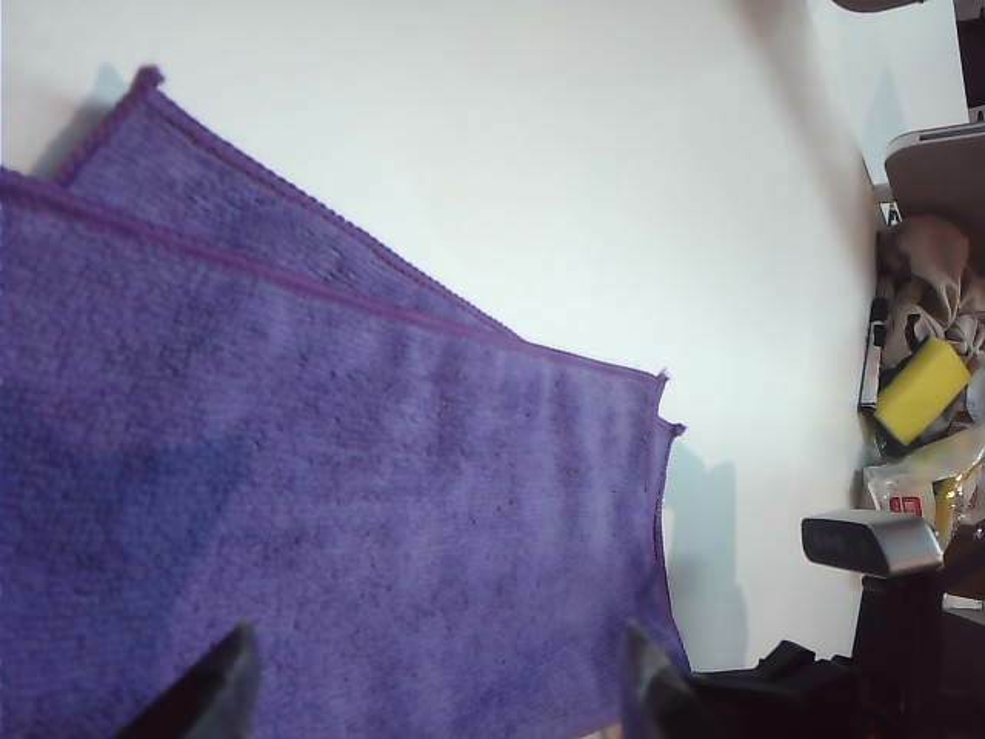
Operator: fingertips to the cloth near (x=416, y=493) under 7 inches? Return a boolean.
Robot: true
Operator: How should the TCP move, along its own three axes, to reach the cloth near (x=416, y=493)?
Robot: 0.8 inches to the left, 2.3 inches down, 4.2 inches forward
